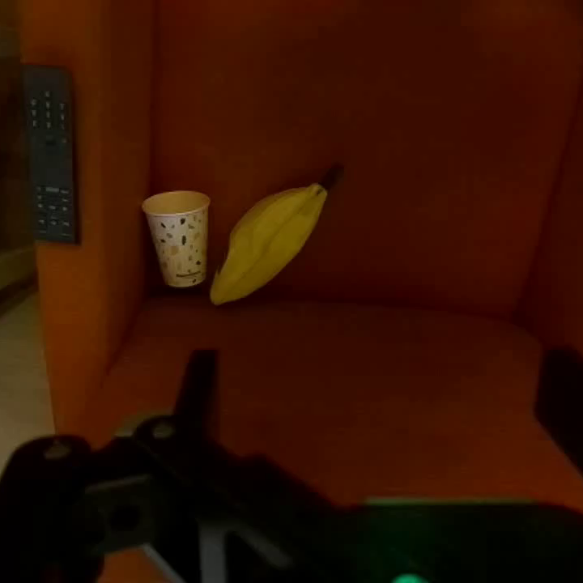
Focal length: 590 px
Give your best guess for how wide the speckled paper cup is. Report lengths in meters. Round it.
Roughly 0.07 m
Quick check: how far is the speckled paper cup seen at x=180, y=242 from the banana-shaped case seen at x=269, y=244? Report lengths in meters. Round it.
Roughly 0.11 m
